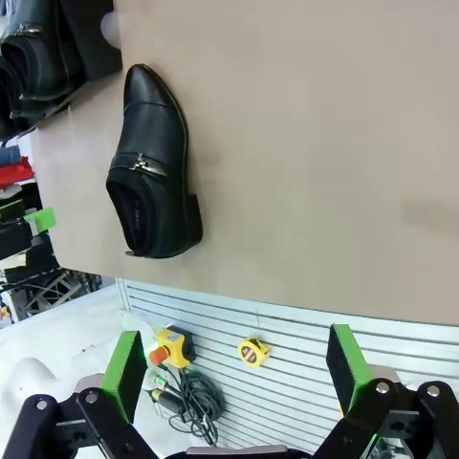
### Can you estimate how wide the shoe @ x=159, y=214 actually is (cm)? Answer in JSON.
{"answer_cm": 10.1}

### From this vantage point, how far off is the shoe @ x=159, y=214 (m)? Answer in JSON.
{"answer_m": 0.429}

